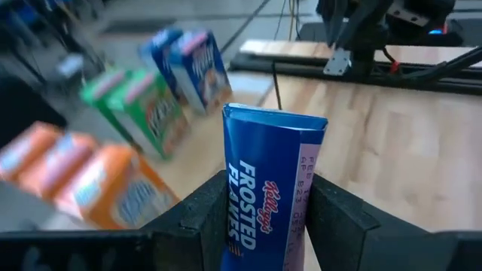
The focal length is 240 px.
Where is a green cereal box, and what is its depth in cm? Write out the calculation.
Position in the image: (143, 105)
Opposite edges: (127, 82), (177, 144)
Size in the image = √((177 - 127)² + (144 - 82)²) = 80 px
Actual size ≈ 11.6 cm
Distance from the camera = focal length · actual size / size in the image = 240 · 11.6 / 80 = 34.8 cm
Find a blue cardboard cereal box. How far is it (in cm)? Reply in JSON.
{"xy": [154, 51], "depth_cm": 38.2}
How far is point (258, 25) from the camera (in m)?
2.925
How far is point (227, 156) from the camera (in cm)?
9.2
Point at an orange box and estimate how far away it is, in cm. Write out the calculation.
Position in the image: (116, 195)
Opposite edges: (91, 222), (148, 165)
Size in the image = √((148 - 91)² + (222 - 165)²) = 81 px
Actual size ≈ 7.2 cm
Distance from the camera = focal length · actual size / size in the image = 240 · 7.2 / 81 = 21.3 cm
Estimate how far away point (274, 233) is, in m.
0.090
